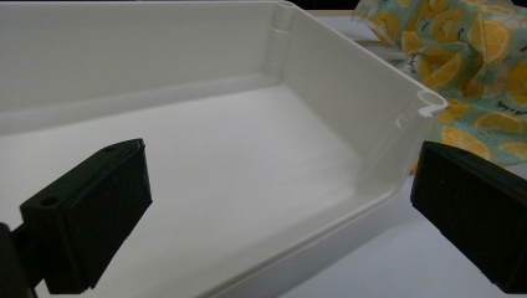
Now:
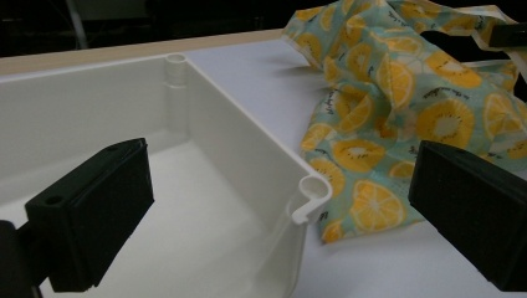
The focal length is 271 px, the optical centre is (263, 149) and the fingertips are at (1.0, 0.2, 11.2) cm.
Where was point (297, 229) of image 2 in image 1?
[422, 122]
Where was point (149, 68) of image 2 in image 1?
[258, 12]
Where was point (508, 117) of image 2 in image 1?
out of view
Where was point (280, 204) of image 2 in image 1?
[383, 126]
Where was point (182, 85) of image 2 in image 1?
[286, 30]
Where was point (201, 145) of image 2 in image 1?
[295, 87]
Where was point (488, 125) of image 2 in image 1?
out of view
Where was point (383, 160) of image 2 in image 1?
[468, 111]
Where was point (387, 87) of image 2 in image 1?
[479, 44]
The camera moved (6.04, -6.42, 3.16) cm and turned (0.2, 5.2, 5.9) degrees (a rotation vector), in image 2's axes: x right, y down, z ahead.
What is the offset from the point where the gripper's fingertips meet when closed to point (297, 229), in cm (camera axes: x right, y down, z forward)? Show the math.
Match in image 1: (422, 122)
Lens distortion: small
Without the rotation = (422, 122) rotated by (-0.2, -5.2, -5.9) degrees = (387, 110)
Shift in y = 110 - 229 = -119 px
Pixels from centre = 110 - 149 = -39 px
Depth = (focal length × move down - pixels from centre × move ahead) / shift = (271 × (-6.42) - (-39) × 3.16) / (-119) = (-1739.82 - (-123.24)) / (-119) = -1616.58 / (-119) = 13.6 cm
Right of the camera = (x - centre x) × depth / focal length = (297 - 263) × 13.6 / 271 = 1.7 cm
Down from the camera = (y - centre y) × depth / focal length = (229 - 149) × 13.6 / 271 = 4.0 cm
Offset = (right, down, depth) - fingertips = (1.7, 4.0, 13.6) - (1.0, 0.2, 11.2) = (0.7, 3.8, 2.4) cm
Between the fingers? no
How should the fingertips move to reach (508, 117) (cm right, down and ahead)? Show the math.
Match in image 1: out of view, so can't triangulate
Depth by eye ≈ 21.8 cm
Right of the camera ≈ 20.0 cm
Down from the camera ≈ -2.6 cm
Offset = (right, down, depth) - fingertips = (20.0, -2.6, 21.8) - (1.0, 0.2, 11.2) = (19.0, -2.8, 10.6) cm
Between the fingers? no
